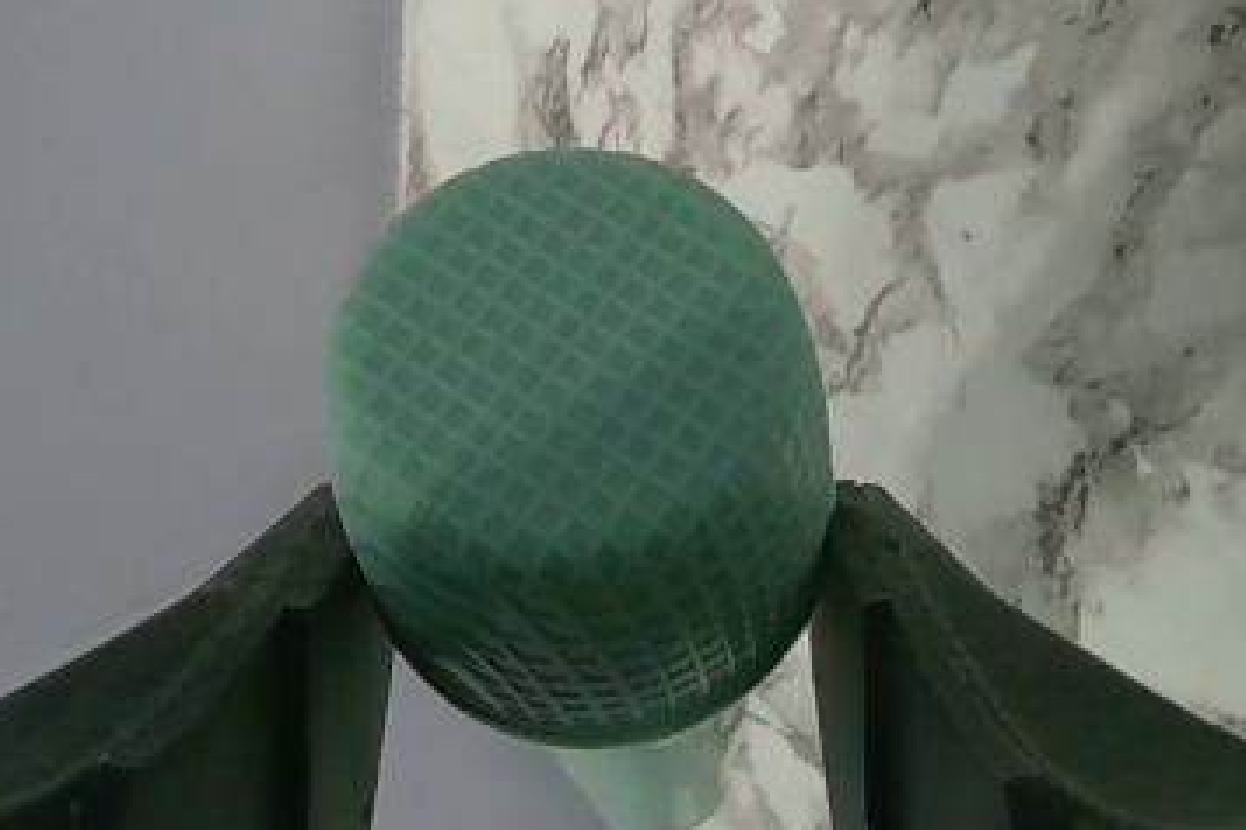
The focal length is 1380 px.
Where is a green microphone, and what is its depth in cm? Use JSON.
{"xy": [575, 411], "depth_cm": 9.6}
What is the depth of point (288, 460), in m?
0.700
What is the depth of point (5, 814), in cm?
6.3
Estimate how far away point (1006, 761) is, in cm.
7.4
